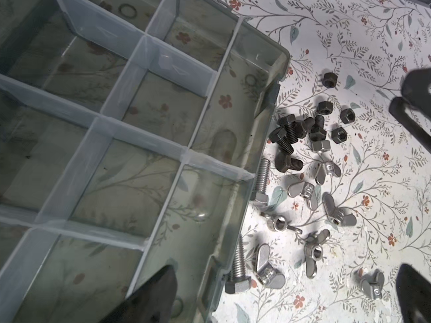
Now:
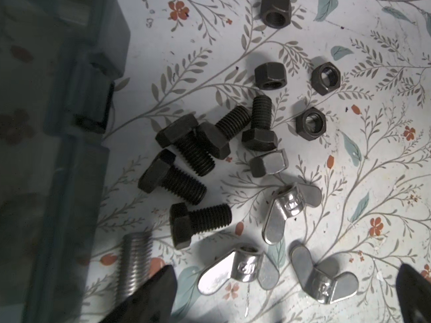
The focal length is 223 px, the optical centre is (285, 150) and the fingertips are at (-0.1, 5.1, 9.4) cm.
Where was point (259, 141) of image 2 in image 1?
[320, 133]
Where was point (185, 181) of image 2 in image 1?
[286, 144]
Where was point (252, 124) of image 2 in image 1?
[315, 126]
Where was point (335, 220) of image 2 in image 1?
[345, 189]
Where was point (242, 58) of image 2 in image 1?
[311, 97]
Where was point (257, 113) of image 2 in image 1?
[317, 122]
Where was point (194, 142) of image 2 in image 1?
[292, 128]
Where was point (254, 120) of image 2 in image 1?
[316, 125]
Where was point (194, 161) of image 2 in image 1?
[290, 136]
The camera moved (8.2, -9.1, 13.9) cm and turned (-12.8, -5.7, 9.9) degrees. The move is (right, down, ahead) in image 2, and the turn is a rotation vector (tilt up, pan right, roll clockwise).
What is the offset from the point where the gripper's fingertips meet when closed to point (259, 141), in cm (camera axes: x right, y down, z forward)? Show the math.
In image 1: (320, 133)
Lens distortion: small
With the camera's turn undone = (320, 133) rotated by (12.8, 5.7, -9.9) degrees = (337, 72)
Parallax in x = 337 − 259 = 78 px
Pixels from centre = 337 − 285 = 52 px
Depth = (focal length × move right − pixels from centre × move ahead) ÷ parallax = (223 × 8.2 − 52 × 13.9) ÷ 78 = (1828.6 − 722.8) ÷ 78 = 1105.8 ÷ 78 = 14.2 cm
Right of the camera = (x − centre x) × depth ÷ focal length = (259 − 285) × 14.2 ÷ 223 = -1.7 cm
Down from the camera = (y − centre y) × depth ÷ focal length = (141 − 150) × 14.2 ÷ 223 = -0.6 cm
From the fingertips = (right, down, depth) − fingertips = (-1.7, -0.6, 14.2) − (-0.1, 5.1, 9.4) = (-1.6, -5.7, 4.8) cm
If I closed now, would that point be between the fingertips? no
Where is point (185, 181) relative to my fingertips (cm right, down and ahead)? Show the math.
In image 1: (286, 144)
Lens distortion: small
With the camera's turn undone = (286, 144) rotated by (12.8, 5.7, -9.9) degrees = (303, 91)
Parallax in x = 303 − 185 = 118 px
Pixels from centre = 303 − 285 = 18 px
Depth = (focal length × move right − pixels from centre × move ahead) ÷ parallax = (223 × 8.2 − 18 × 13.9) ÷ 118 = (1828.6 − 250.2) ÷ 118 = 1578.4 ÷ 118 = 13.4 cm
Right of the camera ≈ -6.0 cm
Down from the camera ≈ 1.7 cm
From the fingertips = (right, down, depth) − fingertips = (-6.0, 1.7, 13.4) − (-0.1, 5.1, 9.4) = (-5.9, -3.4, 4.0) cm
If I closed now, would that point be between the fingertips? no
